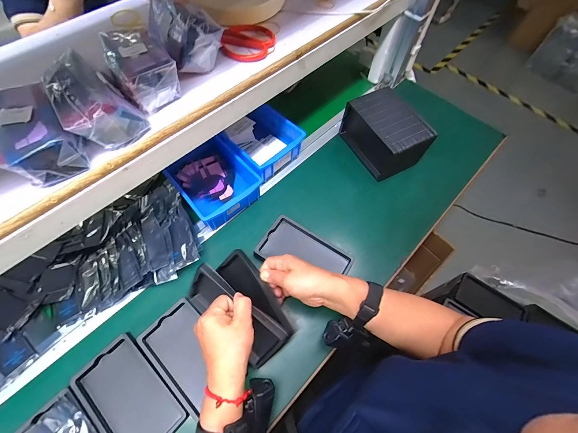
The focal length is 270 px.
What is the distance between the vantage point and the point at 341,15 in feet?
1.512

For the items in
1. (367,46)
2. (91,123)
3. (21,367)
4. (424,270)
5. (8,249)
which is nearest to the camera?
(91,123)

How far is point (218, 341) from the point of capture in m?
0.322

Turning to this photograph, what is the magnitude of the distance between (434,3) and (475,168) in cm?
43.2

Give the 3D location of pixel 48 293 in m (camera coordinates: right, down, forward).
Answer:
(-0.401, 0.128, 0.447)

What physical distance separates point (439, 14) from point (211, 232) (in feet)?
7.812

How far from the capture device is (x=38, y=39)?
0.406 m

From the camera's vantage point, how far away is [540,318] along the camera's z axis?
0.651 m

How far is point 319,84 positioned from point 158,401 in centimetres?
89.5

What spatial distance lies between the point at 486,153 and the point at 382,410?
71.5cm

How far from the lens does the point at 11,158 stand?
0.253m

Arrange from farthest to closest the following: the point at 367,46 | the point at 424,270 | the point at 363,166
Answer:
the point at 424,270
the point at 367,46
the point at 363,166

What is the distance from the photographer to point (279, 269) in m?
0.413

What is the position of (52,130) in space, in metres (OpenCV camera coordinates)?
(-0.235, -0.086, 0.267)

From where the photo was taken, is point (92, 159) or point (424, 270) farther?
point (424, 270)

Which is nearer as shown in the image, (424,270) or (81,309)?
(81,309)

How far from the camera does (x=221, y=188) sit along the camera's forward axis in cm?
53.7

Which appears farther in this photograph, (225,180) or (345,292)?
(225,180)

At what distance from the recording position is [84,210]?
329 mm

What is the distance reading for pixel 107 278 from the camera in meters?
0.443

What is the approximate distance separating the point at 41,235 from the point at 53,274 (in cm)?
20.6

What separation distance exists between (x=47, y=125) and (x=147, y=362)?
34.0cm

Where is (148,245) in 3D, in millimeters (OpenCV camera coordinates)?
(-242, 49, 460)
